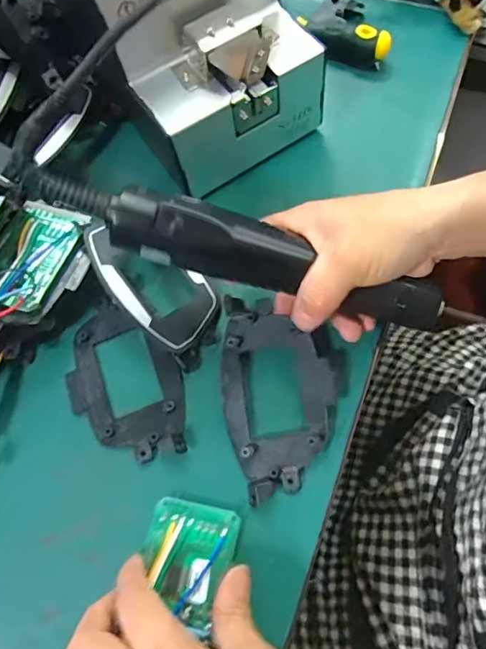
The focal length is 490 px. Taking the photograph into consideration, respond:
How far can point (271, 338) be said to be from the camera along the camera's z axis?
0.32 metres

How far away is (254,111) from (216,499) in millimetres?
248

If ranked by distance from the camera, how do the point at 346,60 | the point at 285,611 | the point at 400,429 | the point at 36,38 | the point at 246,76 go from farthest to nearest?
the point at 400,429 > the point at 346,60 > the point at 36,38 > the point at 246,76 > the point at 285,611

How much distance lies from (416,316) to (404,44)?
26.2cm

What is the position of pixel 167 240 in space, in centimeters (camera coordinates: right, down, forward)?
(-4.0, -4.5, 26.2)

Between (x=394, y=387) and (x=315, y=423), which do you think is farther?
(x=394, y=387)

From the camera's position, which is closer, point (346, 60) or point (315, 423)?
point (315, 423)

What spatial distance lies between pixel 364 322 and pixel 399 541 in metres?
0.23

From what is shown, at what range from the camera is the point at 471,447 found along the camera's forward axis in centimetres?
37.8

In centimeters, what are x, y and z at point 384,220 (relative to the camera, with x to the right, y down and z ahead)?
(7.4, -5.4, 25.0)

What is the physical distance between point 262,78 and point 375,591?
40.1 cm

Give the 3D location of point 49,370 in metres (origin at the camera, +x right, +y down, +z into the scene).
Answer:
(-0.128, 0.030, 0.344)

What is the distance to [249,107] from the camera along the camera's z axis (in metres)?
0.32

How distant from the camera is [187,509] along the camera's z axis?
30.0 centimetres

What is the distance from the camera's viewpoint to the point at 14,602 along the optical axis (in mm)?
303

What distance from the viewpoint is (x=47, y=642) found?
0.30 metres

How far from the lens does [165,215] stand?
0.852 ft

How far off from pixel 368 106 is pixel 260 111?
0.12 metres

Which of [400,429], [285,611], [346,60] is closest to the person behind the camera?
[285,611]

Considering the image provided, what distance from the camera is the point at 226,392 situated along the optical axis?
12.70 inches

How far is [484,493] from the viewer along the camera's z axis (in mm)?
321

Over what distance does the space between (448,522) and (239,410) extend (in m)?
0.17
